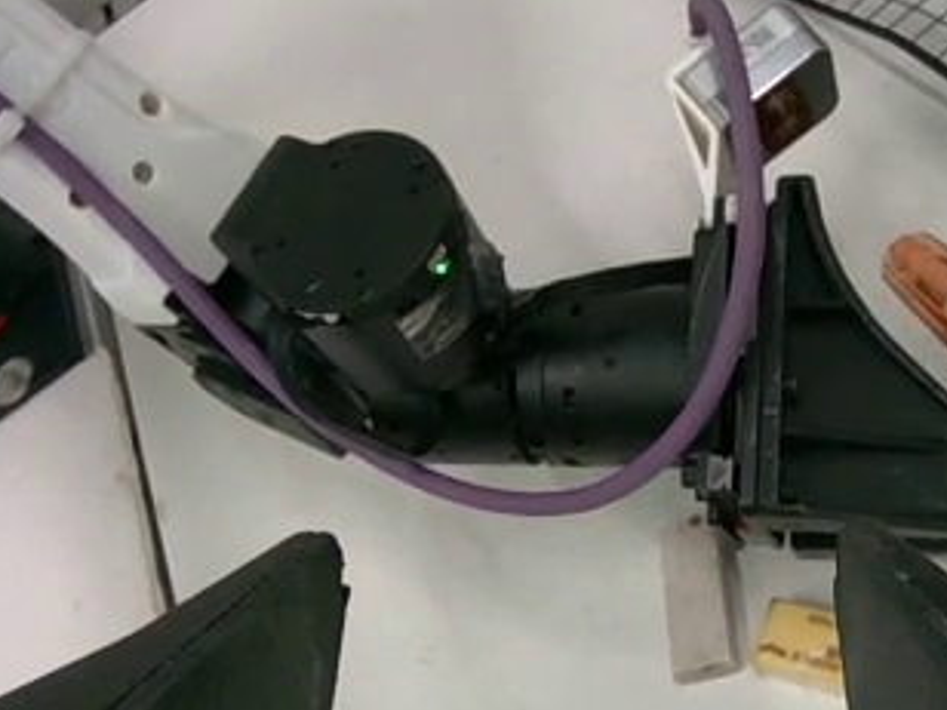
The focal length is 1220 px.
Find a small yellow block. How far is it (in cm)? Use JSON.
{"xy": [797, 643], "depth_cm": 37.4}
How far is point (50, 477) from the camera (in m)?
0.58
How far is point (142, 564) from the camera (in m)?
0.53
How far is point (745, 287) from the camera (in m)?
0.32
